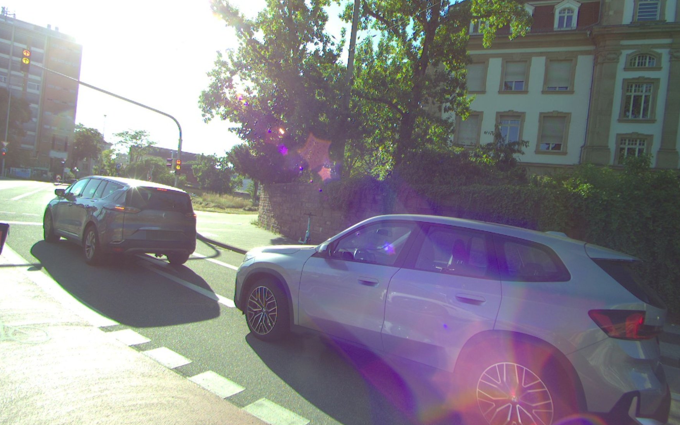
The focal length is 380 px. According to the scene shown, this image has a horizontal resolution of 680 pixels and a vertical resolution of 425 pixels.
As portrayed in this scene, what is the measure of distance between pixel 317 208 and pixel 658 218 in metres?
10.4

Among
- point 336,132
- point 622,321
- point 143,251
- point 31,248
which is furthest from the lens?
point 336,132

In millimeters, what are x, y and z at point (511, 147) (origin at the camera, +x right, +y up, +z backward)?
(5503, 2007, -12312)

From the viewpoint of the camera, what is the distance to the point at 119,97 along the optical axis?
57.5 ft

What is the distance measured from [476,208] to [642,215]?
3501mm

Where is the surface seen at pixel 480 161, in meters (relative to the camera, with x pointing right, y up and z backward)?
(4.07, 1.42, -11.10)

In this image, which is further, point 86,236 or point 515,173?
point 515,173

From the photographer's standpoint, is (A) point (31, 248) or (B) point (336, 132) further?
(B) point (336, 132)

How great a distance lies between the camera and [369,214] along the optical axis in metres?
12.8

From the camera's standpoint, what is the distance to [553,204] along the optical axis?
8.91 meters

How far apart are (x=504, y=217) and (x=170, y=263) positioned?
801 cm

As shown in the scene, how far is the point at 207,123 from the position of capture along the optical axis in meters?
15.3

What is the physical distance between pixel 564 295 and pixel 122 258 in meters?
8.53

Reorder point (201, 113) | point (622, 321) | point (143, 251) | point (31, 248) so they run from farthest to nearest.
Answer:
point (201, 113)
point (31, 248)
point (143, 251)
point (622, 321)

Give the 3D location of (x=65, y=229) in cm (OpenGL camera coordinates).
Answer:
(-582, -36, -809)

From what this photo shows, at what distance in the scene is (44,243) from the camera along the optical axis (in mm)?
8862

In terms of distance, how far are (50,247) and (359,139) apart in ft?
32.7

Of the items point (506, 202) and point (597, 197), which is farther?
point (506, 202)

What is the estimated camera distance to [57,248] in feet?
27.4

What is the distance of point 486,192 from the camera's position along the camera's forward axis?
9.95 meters

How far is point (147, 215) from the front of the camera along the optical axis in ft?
23.1

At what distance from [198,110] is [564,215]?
1307 centimetres

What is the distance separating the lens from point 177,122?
792 inches
